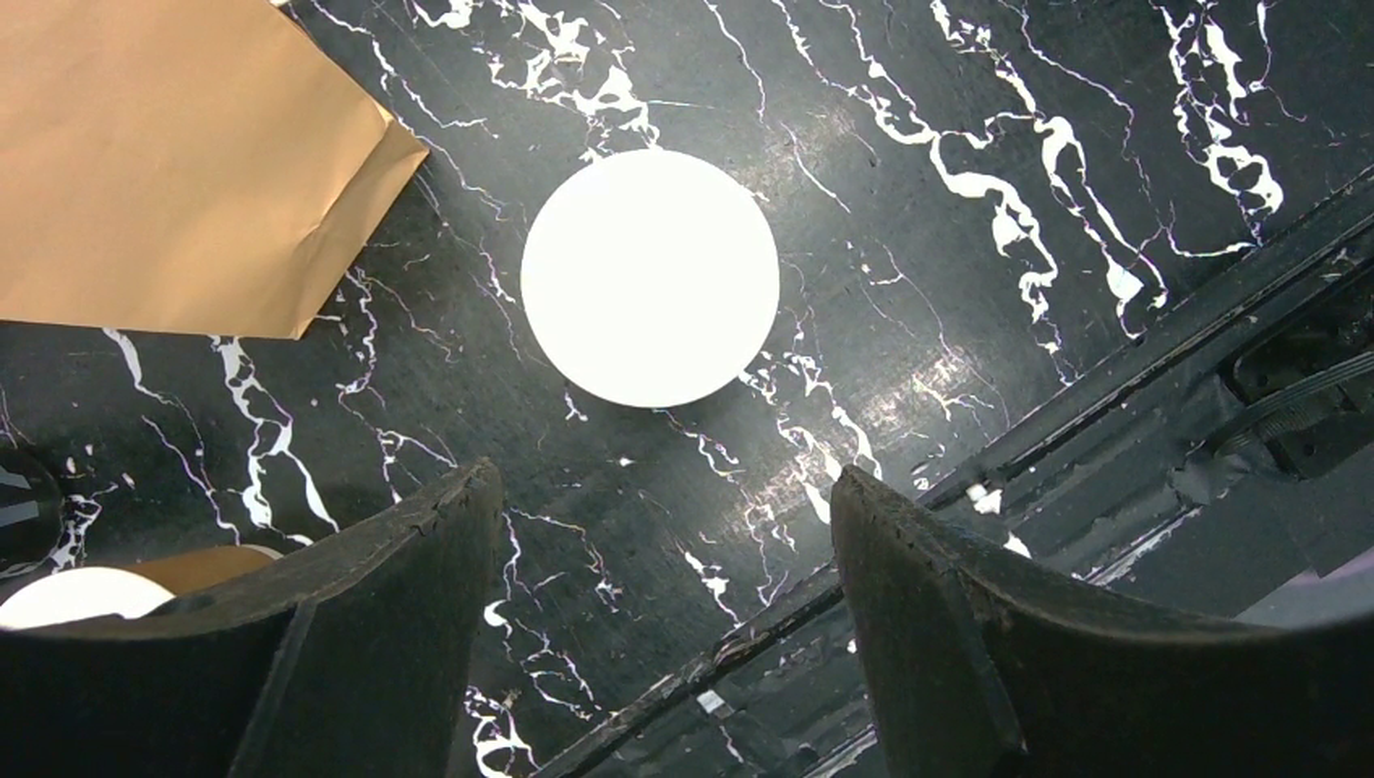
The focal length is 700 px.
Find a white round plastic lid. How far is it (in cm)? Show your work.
Location: (650, 252)
Edge pixels: (610, 157), (691, 401)
Size in pixels = √((691 − 610)² + (401 − 157)²) = 257 px
Real size ≈ 8.8 cm
Distance = focal length × real size ÷ size in pixels = 700 × 8.8 ÷ 257 = 24.0 cm
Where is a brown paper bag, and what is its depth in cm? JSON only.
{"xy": [208, 162], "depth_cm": 21.5}
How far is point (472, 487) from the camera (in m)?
0.132
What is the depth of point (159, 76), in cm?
18.4
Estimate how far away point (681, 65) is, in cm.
32.9
